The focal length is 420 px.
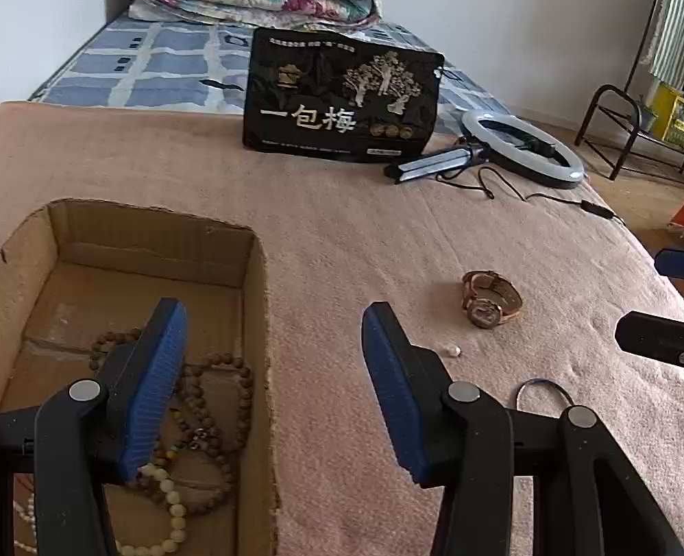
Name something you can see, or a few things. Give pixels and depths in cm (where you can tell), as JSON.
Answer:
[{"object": "cream bead bracelet", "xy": [160, 524]}, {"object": "cardboard box", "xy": [33, 312], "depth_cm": 24.2}]

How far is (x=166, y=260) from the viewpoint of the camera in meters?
0.296

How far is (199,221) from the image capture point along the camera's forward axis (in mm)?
278

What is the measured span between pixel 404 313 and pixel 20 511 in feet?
1.030

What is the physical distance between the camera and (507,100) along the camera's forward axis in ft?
6.102

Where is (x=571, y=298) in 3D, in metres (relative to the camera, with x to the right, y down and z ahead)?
(0.260, 0.033, 0.428)

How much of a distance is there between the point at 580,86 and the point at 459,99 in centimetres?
156.4

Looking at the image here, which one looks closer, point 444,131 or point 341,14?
point 444,131

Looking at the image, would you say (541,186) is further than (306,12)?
No

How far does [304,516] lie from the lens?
0.221 metres

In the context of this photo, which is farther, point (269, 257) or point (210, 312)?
point (269, 257)

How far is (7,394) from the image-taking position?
0.199m

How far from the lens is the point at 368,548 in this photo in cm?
21.6

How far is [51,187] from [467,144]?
54.9 centimetres

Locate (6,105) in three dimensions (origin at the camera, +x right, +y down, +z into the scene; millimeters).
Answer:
(-424, -206, 381)

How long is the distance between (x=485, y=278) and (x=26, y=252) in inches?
15.35

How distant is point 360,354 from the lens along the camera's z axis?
0.316 metres

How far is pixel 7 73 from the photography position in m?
0.404
